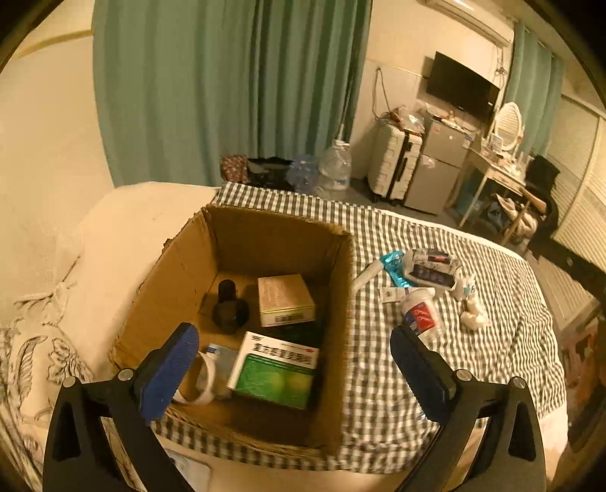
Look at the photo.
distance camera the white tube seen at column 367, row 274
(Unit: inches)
~17 inches
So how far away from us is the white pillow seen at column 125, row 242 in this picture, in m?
~0.44 meters
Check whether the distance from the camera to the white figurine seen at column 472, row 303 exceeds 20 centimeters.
Yes
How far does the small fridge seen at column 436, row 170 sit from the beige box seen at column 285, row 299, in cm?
~181 centimeters
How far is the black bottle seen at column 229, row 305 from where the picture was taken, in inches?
~13 inches
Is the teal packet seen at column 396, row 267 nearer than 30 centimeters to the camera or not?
No
